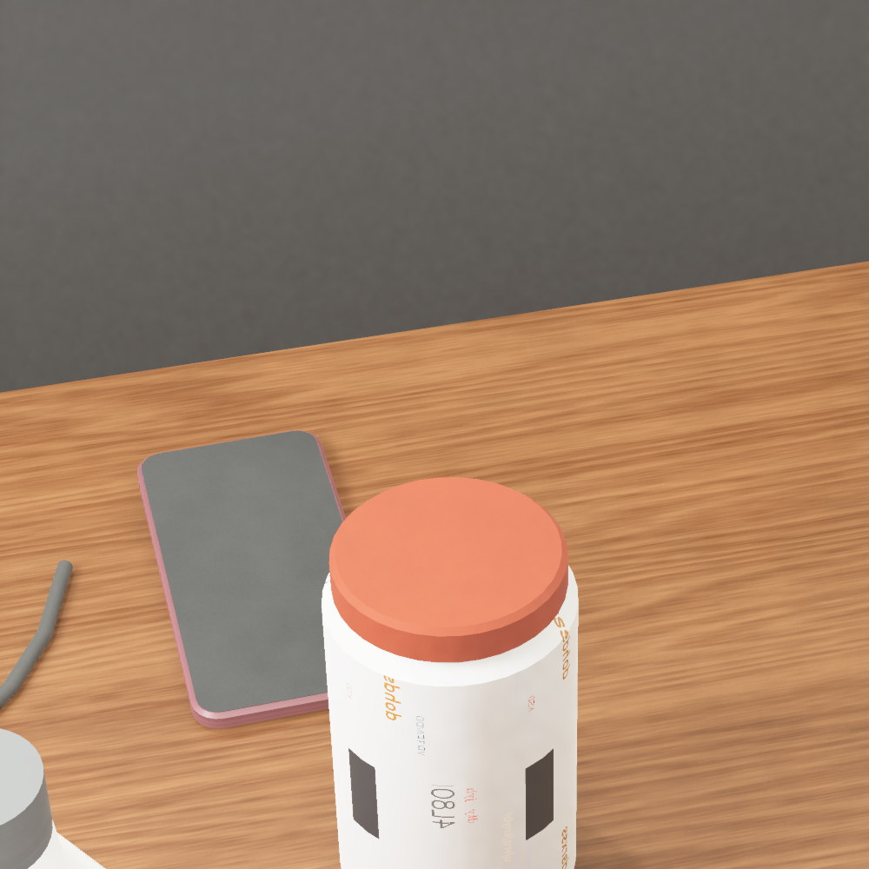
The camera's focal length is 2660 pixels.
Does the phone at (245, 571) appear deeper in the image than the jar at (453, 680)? Yes
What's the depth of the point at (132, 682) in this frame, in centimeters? 100.6 centimetres
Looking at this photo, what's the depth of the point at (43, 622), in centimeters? 102.5 centimetres
